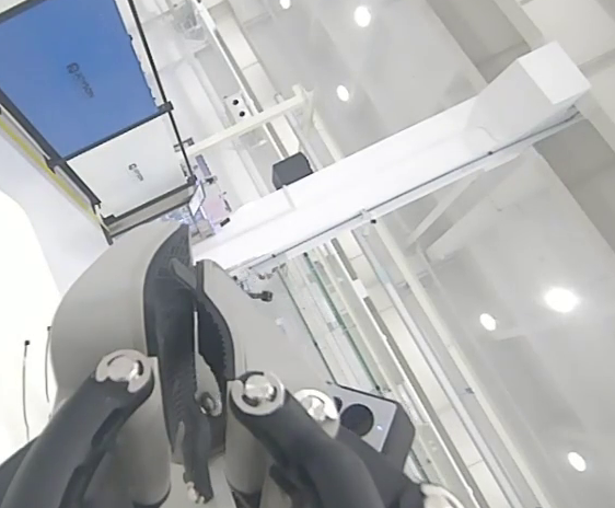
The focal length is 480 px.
The point at (580, 440): more than 2.2m from the lens or not?
yes
How far is the point at (118, 34) from me, looking through this camera, in m? Round it.
2.0m
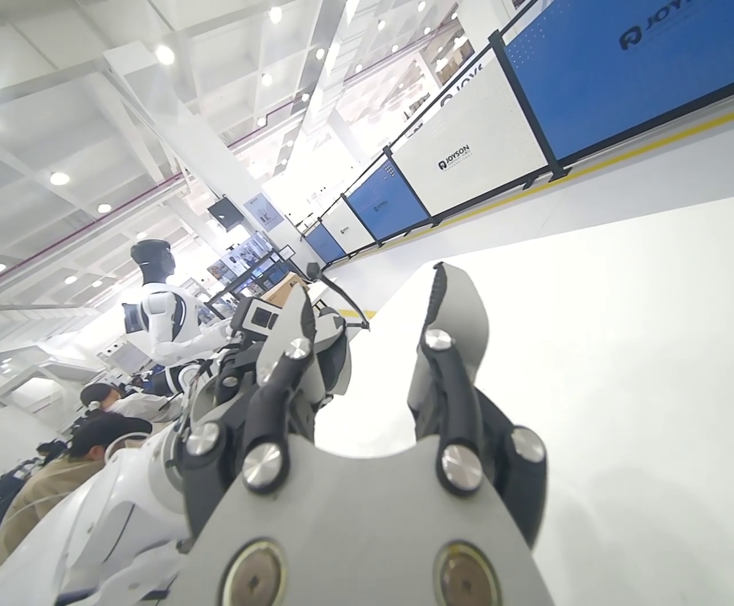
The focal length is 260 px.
The point at (655, 72): more than 0.65m from the lens or not?
yes
How far is the point at (108, 270) from me, looking through this camera, in m? Round it.
4.4m
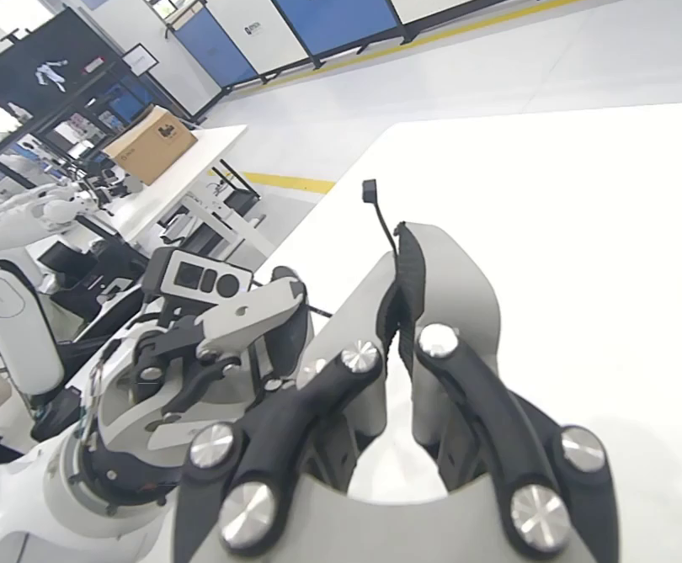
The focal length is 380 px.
The point at (231, 71): more than 1.9m from the lens or not?
yes
How far is the point at (674, 327) from me, looking through this camera, in m? Round it.
0.2m
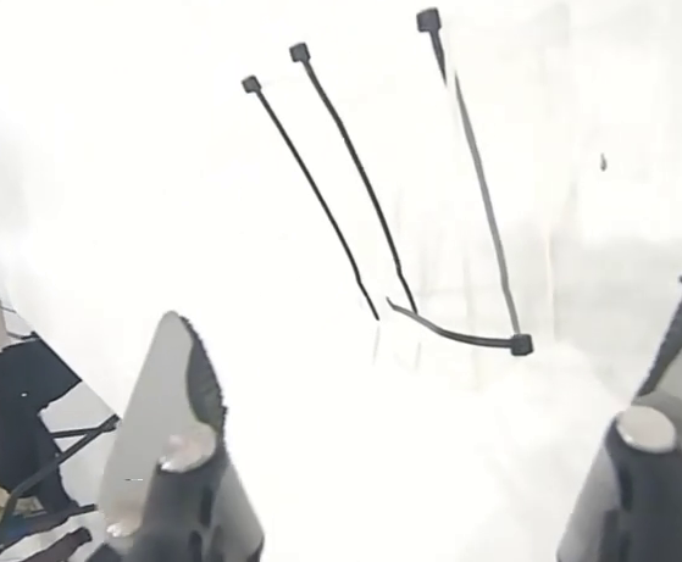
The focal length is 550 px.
The point at (665, 429): more than 0.06m from the lens or not?
yes
How far is the point at (192, 157) from me, looking through this camera, in m? Round it.
0.3m
